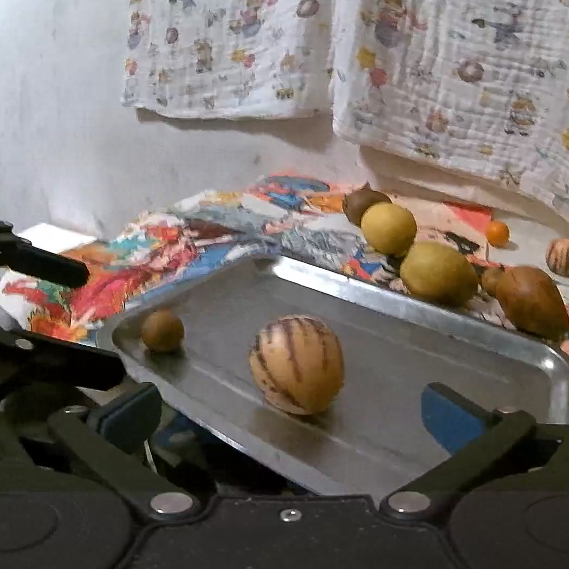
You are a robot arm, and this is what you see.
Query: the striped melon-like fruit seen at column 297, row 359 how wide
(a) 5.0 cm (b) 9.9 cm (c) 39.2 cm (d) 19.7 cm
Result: (a)
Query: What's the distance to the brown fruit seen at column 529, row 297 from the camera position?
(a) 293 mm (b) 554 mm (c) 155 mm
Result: (a)
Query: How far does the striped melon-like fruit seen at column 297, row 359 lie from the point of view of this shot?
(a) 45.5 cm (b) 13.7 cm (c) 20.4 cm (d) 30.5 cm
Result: (c)
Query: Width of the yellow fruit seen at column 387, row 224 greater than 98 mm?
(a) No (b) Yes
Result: (a)
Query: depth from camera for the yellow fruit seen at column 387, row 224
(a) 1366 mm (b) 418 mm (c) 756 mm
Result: (b)
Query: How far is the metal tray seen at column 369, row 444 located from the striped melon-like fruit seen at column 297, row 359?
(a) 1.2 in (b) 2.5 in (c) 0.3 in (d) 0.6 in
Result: (b)
